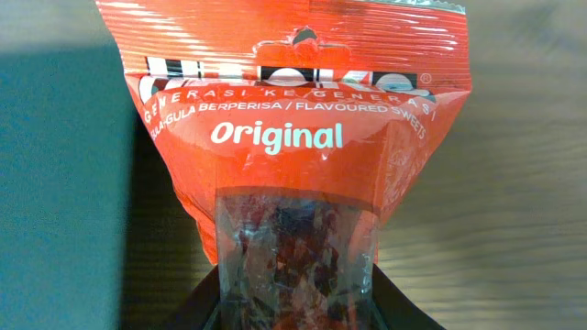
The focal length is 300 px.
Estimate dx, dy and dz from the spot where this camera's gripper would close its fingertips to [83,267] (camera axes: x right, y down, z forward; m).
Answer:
(-0.086, 0.009, 0.028)

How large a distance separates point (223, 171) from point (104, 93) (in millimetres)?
110

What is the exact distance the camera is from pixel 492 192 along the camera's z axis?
19.2 centimetres

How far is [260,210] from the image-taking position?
63 millimetres

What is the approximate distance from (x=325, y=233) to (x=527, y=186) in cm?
19.4

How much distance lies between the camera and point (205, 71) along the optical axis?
0.271ft

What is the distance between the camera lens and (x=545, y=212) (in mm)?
187

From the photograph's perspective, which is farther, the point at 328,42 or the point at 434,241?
the point at 434,241

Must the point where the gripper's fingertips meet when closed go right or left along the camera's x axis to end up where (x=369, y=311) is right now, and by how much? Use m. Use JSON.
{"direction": "right", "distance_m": 0.017}

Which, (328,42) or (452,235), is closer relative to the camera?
(328,42)

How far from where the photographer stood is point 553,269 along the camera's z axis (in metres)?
0.18

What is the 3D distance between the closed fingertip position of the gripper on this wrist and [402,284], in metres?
0.12

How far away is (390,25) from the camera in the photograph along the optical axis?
8.4cm

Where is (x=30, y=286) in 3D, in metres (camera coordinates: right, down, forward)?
(-0.108, 0.051, 0.123)

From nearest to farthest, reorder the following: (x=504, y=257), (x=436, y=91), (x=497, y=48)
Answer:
(x=436, y=91) → (x=504, y=257) → (x=497, y=48)

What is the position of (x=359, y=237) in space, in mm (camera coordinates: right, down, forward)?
(15, 16, 64)

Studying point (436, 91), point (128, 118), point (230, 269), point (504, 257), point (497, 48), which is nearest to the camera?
point (230, 269)

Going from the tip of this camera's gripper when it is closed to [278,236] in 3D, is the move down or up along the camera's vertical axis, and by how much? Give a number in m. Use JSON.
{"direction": "up", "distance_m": 0.019}

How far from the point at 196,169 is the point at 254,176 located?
15 mm

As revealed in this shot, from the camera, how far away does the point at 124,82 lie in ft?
0.46

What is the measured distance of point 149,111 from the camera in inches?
3.15

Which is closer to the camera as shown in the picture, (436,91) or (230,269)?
(230,269)

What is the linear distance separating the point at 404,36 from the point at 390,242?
0.466ft

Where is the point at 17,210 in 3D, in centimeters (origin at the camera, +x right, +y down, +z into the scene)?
(-12.1, 2.1, 13.1)

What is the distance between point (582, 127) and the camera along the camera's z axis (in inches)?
7.67

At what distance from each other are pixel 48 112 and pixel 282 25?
0.13 meters
